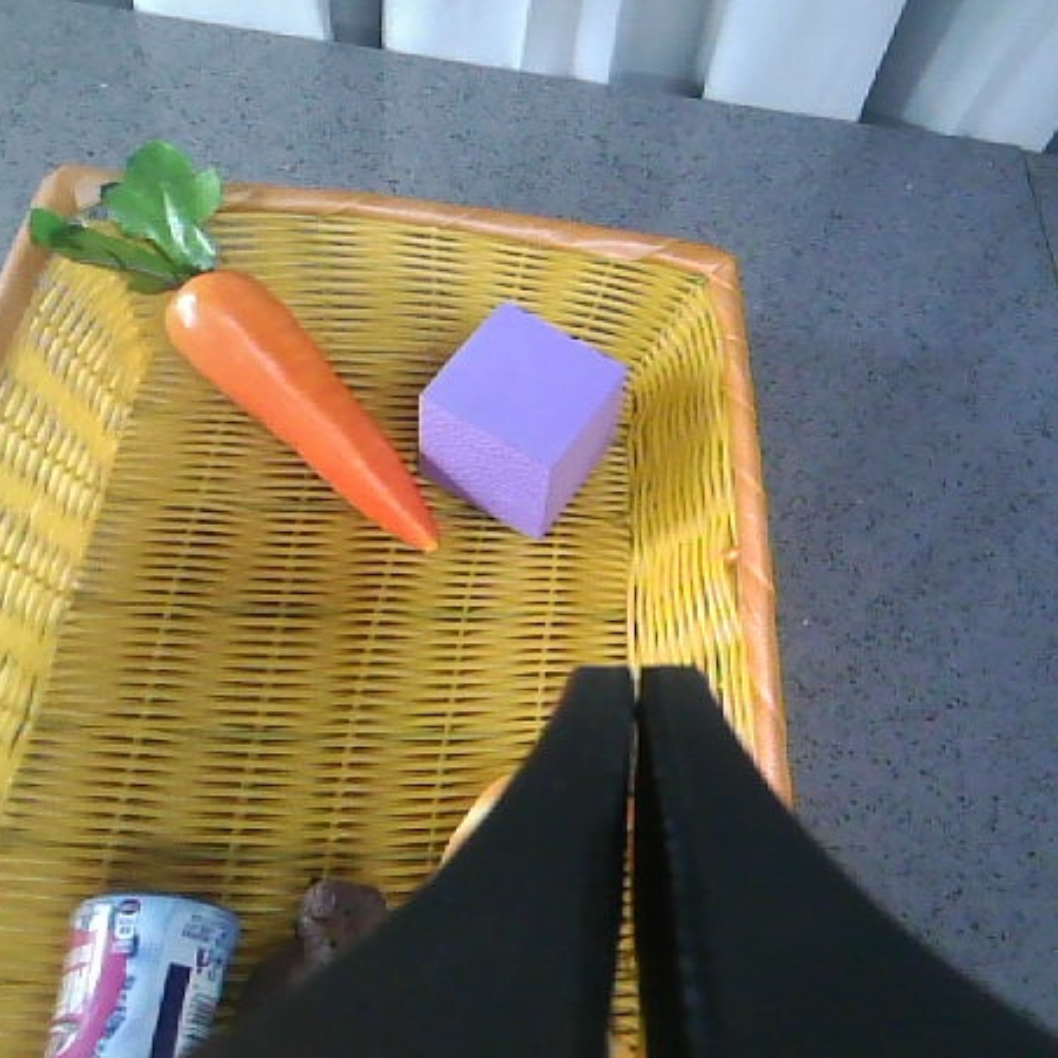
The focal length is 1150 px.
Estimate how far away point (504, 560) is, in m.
0.473
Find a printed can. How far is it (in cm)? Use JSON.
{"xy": [150, 953], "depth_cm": 33.1}
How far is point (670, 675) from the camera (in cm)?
10.8
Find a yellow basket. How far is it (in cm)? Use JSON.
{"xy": [181, 682], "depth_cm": 41.9}
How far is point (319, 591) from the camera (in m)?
0.449
